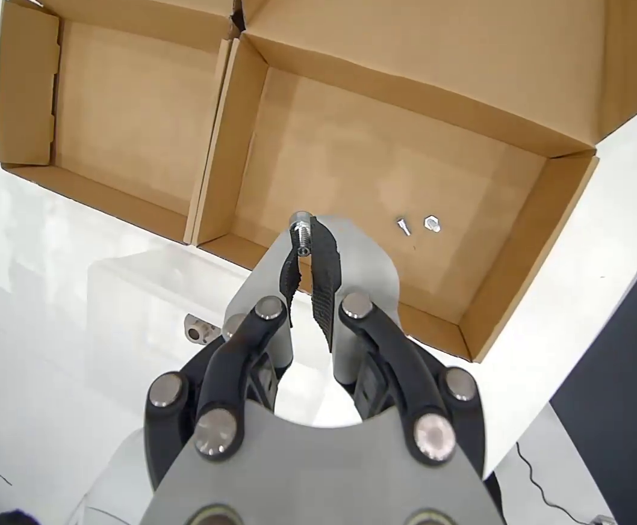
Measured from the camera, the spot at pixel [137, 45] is 12.8 inches away.
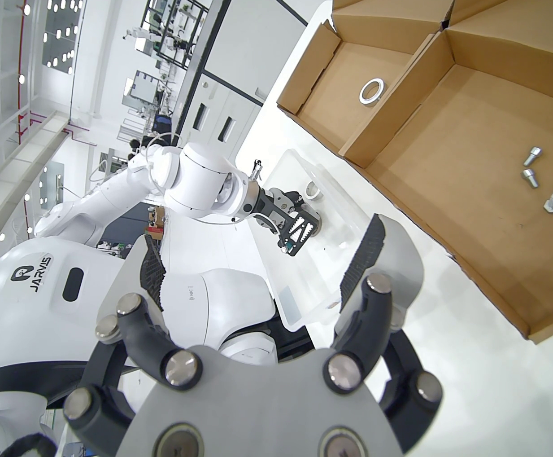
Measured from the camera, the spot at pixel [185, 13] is 115.4 inches away.
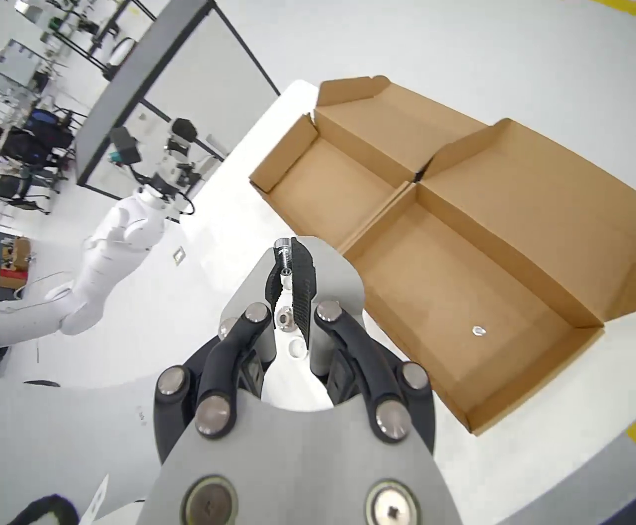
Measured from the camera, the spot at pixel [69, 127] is 118.7 inches away.
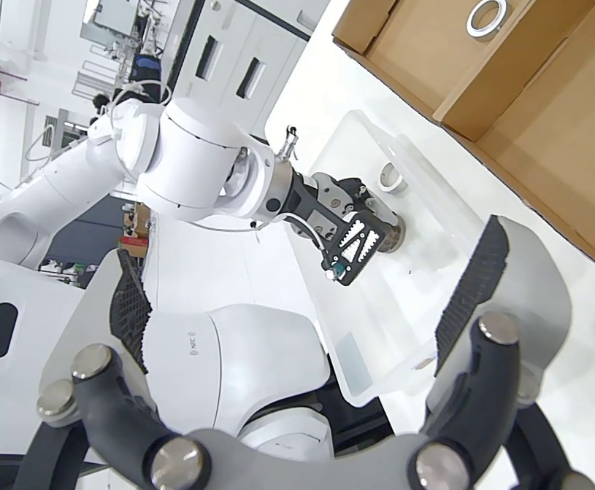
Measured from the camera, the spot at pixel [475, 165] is 15.0 inches away.
